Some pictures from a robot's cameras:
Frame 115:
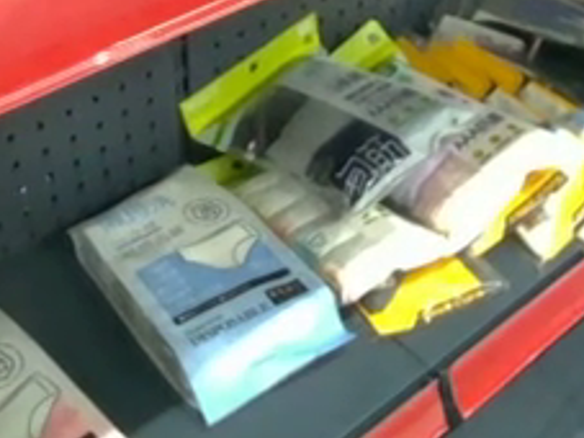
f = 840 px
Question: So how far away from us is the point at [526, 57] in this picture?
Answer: 0.792 m

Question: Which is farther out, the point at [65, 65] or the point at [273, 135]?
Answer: the point at [273, 135]

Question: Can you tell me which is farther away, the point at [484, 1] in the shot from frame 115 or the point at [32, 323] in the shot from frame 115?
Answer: the point at [484, 1] in the shot from frame 115

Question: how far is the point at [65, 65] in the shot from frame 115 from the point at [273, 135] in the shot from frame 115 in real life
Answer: 0.486 m

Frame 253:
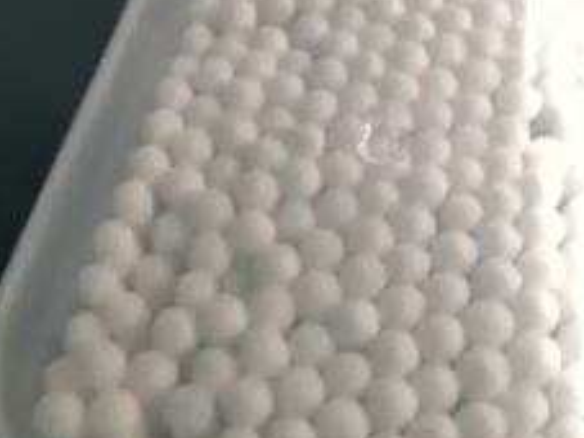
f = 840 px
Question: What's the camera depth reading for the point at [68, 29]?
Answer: 0.197 m

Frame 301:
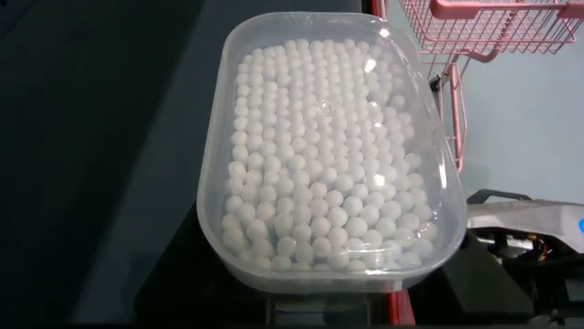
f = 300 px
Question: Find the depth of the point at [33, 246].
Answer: 0.163 m

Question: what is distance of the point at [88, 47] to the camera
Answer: 0.228 m

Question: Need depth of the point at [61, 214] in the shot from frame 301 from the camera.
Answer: 0.170 m

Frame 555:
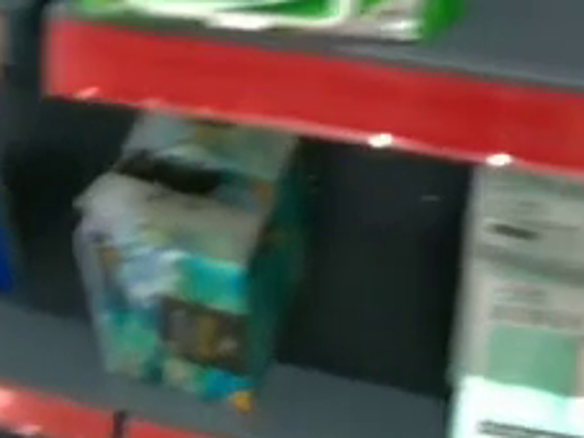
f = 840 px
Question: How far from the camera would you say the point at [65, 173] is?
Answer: 0.947 m

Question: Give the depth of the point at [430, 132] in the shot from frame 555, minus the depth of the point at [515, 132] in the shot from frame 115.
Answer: -0.237 m

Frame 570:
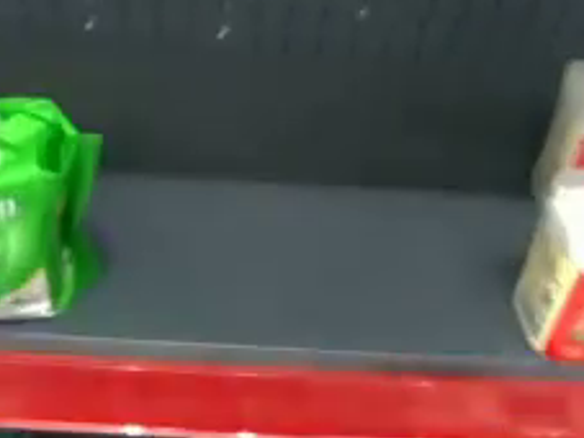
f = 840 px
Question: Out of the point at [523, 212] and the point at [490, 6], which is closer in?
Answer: the point at [523, 212]

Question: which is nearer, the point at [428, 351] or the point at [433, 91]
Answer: the point at [428, 351]

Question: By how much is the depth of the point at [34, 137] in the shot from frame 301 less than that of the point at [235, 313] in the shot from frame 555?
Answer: 0.462 m

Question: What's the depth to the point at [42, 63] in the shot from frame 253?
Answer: 0.191 m

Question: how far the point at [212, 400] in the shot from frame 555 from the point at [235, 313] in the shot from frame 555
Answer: 0.139 m

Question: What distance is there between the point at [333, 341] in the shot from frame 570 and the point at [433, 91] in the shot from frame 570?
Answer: 0.263 m

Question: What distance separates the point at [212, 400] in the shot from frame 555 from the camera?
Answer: 0.757 m

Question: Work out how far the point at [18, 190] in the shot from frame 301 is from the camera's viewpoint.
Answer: 0.178 m

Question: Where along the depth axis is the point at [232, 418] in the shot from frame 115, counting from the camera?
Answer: 0.564 m

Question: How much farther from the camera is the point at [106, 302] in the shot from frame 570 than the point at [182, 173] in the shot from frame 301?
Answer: 0.255 m

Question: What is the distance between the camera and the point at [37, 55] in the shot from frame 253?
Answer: 0.193 m

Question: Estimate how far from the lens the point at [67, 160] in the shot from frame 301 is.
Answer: 0.185 m

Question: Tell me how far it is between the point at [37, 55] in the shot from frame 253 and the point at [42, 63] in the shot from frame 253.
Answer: 0.003 m

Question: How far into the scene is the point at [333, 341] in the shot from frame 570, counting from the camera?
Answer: 0.430 m

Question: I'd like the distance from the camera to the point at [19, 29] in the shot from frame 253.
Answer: 0.198 m

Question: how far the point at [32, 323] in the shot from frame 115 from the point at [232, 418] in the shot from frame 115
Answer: 0.165 m

